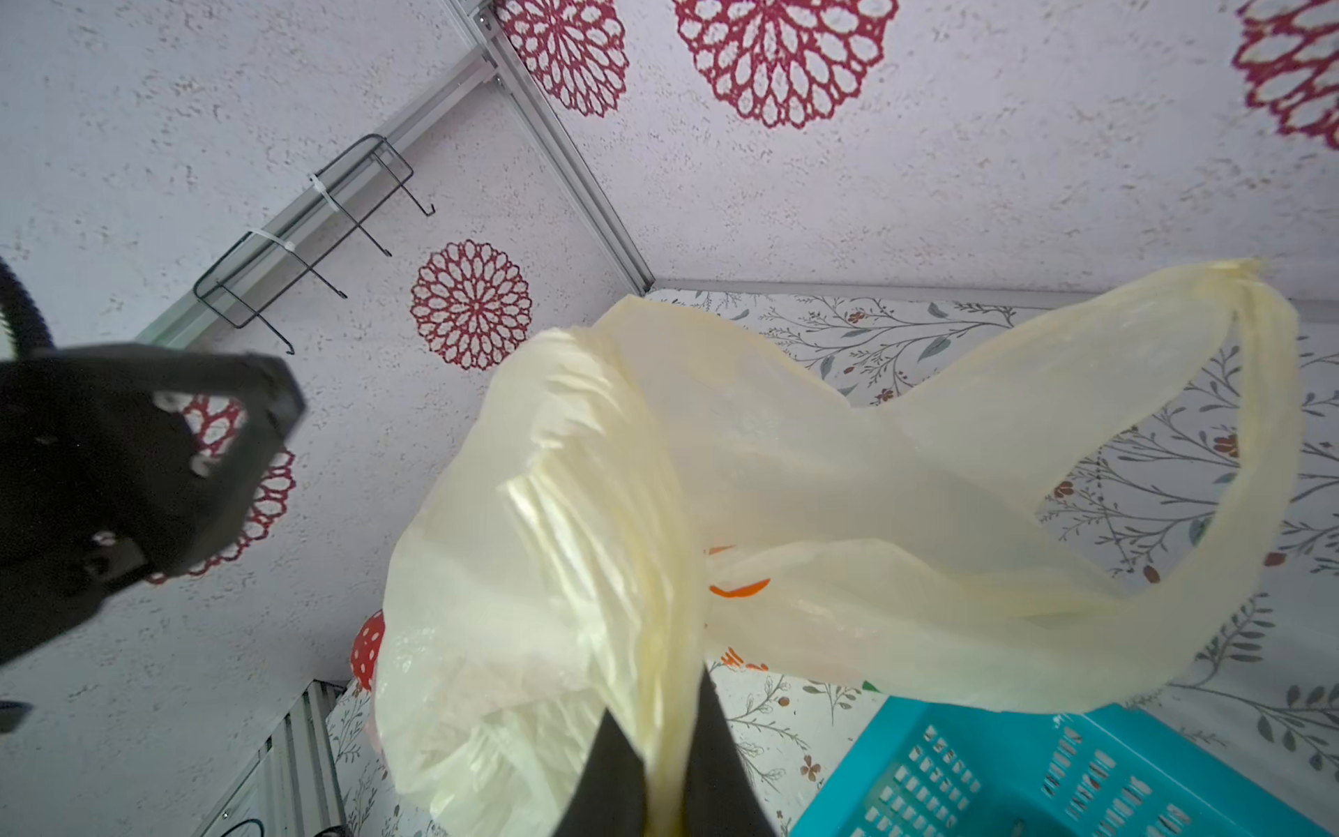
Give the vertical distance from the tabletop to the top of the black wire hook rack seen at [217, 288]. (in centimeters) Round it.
Its top is 37 cm up.

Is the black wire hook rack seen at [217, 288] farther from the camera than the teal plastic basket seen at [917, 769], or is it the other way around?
The black wire hook rack lies farther out.

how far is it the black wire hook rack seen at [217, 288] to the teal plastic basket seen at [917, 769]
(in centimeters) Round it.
It's about 68 cm.

